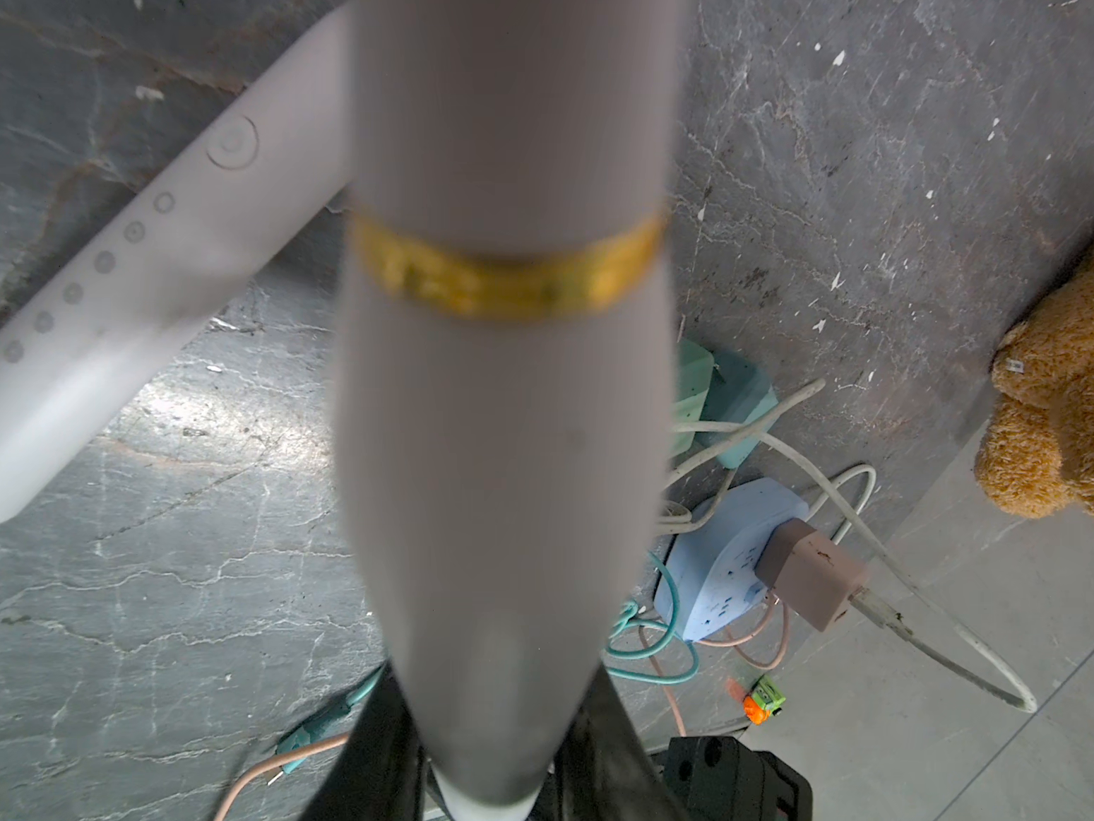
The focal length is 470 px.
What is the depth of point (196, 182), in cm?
9.0
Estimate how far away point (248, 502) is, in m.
0.15
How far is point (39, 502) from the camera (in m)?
0.12
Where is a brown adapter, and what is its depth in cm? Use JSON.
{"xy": [808, 571], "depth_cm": 27.4}
